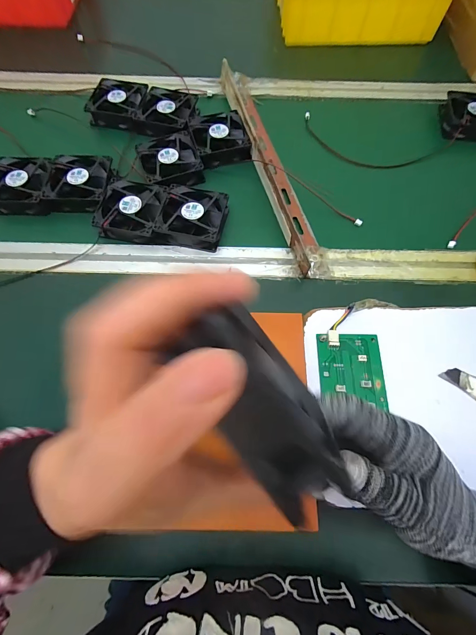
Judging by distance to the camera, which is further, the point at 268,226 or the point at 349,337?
the point at 268,226

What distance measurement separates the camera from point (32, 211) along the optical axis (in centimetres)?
40.4

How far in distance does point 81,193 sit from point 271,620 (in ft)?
1.536

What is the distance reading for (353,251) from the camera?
0.389 meters

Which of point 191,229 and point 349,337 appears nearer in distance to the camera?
point 349,337

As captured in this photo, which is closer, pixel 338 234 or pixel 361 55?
pixel 338 234

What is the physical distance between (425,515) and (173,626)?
0.563 ft

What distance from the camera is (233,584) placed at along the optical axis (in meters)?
0.223

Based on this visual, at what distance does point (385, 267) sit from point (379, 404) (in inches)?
6.84

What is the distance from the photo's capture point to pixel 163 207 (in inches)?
15.22

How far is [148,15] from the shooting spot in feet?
2.603

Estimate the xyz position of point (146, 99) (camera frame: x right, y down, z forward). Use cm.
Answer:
(-14.3, -33.9, 47.0)

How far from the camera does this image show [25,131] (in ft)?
1.529

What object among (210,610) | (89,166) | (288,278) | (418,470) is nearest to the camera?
(418,470)

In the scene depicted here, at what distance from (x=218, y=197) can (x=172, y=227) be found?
7.4cm

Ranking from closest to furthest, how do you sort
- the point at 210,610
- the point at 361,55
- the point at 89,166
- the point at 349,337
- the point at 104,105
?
the point at 210,610, the point at 349,337, the point at 89,166, the point at 104,105, the point at 361,55

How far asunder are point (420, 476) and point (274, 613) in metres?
0.133

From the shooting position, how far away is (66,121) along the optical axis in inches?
18.78

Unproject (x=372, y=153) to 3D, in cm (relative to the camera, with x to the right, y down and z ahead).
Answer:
(21.8, -26.4, 48.8)

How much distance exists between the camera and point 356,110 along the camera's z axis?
47.6 centimetres

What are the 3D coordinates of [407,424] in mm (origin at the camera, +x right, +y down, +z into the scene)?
(104, 65, 185)

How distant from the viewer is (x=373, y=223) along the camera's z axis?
1.665 ft

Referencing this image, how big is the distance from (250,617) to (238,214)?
43.6cm
